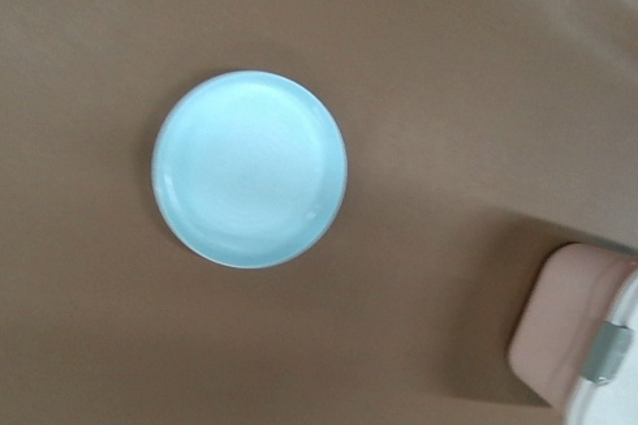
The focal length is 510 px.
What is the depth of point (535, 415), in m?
0.74
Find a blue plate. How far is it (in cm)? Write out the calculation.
Position in the image: (250, 158)
Edge pixels: (249, 72), (249, 267)
Size in the image = 267 - 72 = 195 px
Physical size ≈ 18.5 cm
Distance = focal length * physical size / size in the image = 510 * 18.5 / 195 = 48.4 cm
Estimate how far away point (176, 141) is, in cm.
45.7
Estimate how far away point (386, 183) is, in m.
0.55
